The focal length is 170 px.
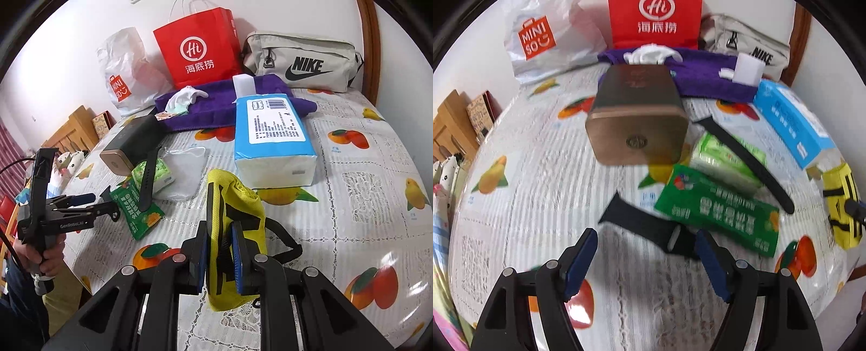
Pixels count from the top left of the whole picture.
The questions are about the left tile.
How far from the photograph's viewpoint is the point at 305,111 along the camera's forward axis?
0.860 ft

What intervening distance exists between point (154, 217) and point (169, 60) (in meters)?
0.499

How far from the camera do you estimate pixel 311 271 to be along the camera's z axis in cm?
6.2

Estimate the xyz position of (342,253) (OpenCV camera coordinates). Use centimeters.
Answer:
(12.5, 7.1, 12.6)

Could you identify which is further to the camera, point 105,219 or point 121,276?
point 105,219

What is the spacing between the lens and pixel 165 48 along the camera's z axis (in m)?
0.376

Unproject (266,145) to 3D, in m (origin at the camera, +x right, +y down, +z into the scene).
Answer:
(0.048, -0.039, 0.166)

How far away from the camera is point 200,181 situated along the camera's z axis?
234 mm

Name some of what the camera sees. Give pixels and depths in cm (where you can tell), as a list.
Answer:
- yellow pouch [236,216]: 12.3 cm
- blue tissue pack [273,141]: 16.8 cm
- counter [365,167]

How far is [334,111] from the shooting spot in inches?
11.04

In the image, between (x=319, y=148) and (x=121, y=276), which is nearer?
(x=121, y=276)

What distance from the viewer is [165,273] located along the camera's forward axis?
6.2 centimetres

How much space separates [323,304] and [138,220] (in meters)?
0.221

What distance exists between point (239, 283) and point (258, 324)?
9.6 centimetres

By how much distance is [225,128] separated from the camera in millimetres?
305

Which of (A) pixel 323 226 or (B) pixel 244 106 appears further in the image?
(B) pixel 244 106

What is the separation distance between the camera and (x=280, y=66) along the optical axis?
13.71 inches

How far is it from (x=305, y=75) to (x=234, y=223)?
45.3 centimetres
